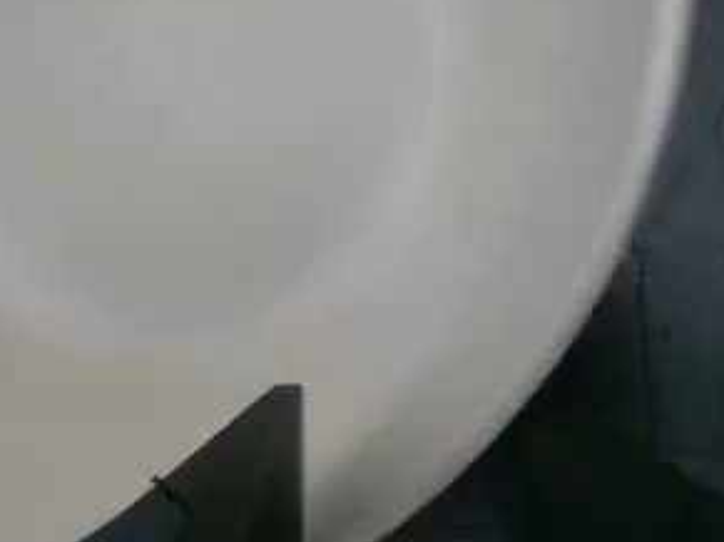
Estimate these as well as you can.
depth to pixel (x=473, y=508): 15.4 cm.
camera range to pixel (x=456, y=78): 15.1 cm.
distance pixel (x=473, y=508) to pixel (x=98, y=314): 8.3 cm.
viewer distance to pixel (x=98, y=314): 15.8 cm.
